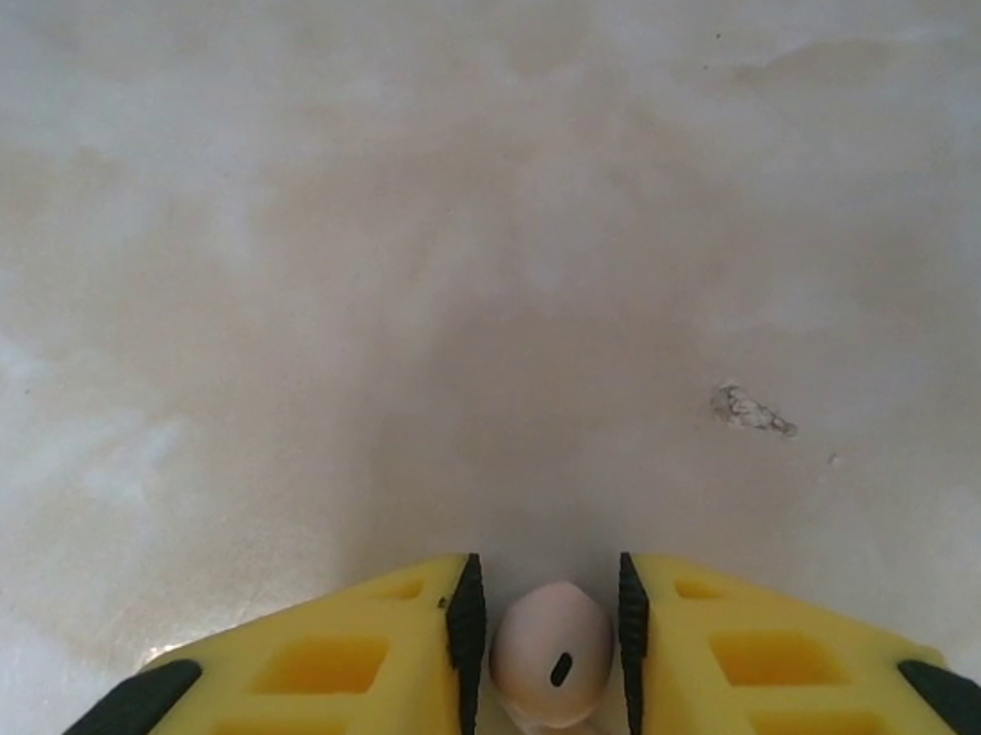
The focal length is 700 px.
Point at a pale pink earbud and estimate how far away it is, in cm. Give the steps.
Location: (552, 650)
Edges: (491, 662), (610, 662)
Size in the image = 610 - 491 = 119 px
Actual size ≈ 1.6 cm
Depth = focal length · actual size / size in the image = 700 · 1.6 / 119 = 9.4 cm
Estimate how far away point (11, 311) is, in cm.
9.0
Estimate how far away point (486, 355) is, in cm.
9.2
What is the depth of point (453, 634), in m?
0.08
